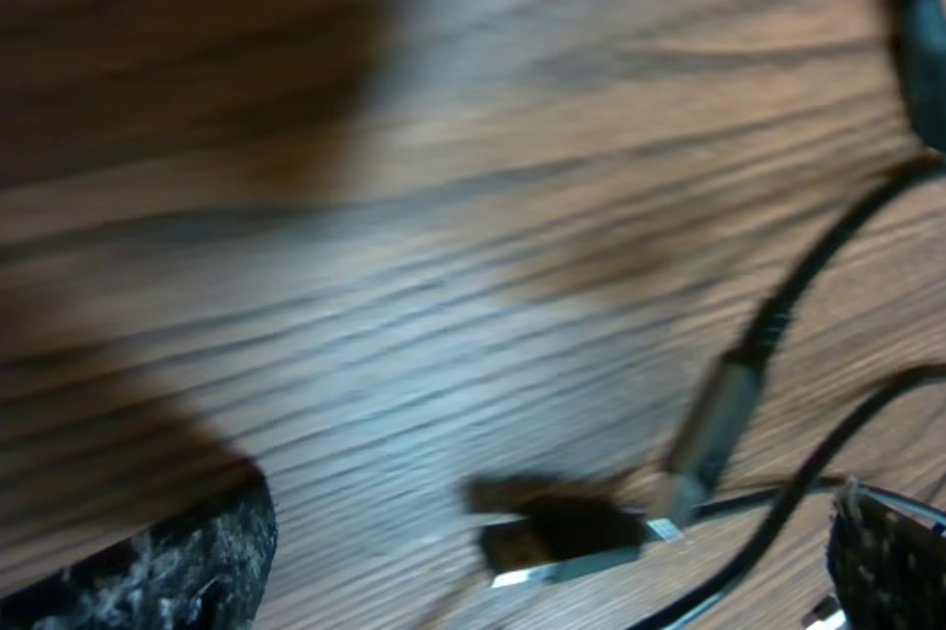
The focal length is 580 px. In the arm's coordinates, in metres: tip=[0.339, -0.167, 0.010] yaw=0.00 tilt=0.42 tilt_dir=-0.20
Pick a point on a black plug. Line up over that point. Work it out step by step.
Black plug: pixel (938, 71)
Where the gripper would land: (510, 433)
Error right in the image ≈ 0.078 m
Error up in the image ≈ 0.064 m
Image right, in the arm's axes = (cos(yaw), sin(yaw)) = (cos(0.00), sin(0.00)) = (1.000, 0.000)
Image up, in the arm's axes = (-sin(yaw), cos(yaw)) = (0.000, 1.000)
Move = error right × image right + error up × image up = 0.078 × (1.000, 0.000) + 0.064 × (0.000, 1.000) = (0.078, 0.064) m
Target = tip + move = (0.339, -0.167) + (0.078, 0.064) = (0.417, -0.103) m
Length of the move = √(0.078² + 0.064²) = 0.101 m
Already lined up (within 0.02 m)? 0.101 ≥ 0.02, so no
